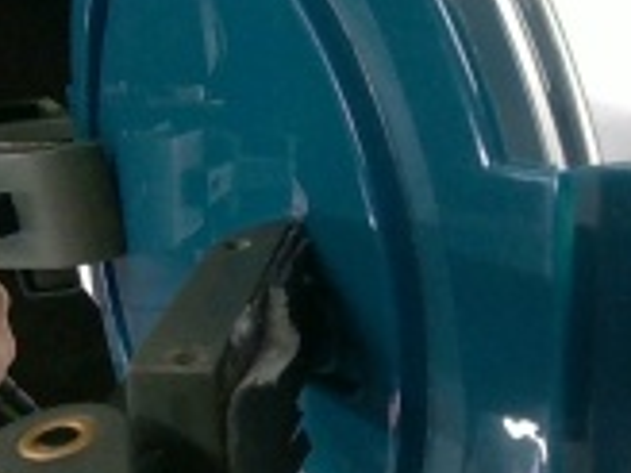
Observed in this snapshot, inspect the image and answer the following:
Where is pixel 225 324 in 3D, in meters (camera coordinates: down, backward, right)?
(0.008, -0.075, -0.008)

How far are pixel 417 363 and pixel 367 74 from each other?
0.097ft

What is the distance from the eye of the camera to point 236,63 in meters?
0.12

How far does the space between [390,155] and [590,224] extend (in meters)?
0.03

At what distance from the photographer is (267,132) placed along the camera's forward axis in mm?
109

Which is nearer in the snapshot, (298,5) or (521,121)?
(521,121)

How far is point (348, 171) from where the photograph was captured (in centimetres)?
8.8

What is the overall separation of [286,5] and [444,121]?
1.28 inches

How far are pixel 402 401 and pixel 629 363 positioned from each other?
0.080 ft

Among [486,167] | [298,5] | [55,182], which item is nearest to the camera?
[486,167]

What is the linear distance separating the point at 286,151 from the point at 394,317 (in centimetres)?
3.0

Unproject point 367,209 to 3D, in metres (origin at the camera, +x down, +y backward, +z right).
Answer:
(-0.003, -0.085, 0.006)

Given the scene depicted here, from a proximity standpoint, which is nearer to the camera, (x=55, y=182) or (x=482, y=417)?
(x=482, y=417)

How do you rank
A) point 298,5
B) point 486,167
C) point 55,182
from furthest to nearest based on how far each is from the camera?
point 55,182 → point 298,5 → point 486,167

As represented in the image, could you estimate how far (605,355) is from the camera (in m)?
0.07

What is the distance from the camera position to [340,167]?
9.0 cm

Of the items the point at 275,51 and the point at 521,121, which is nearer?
the point at 521,121

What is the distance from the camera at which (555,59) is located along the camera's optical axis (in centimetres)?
7.4

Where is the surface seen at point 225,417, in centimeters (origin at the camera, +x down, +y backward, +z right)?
(1.5, -7.1, -0.7)

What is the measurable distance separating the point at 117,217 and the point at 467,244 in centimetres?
13.2

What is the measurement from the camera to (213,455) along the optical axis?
0.07m

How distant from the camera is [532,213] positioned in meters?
0.06

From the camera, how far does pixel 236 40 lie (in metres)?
0.12
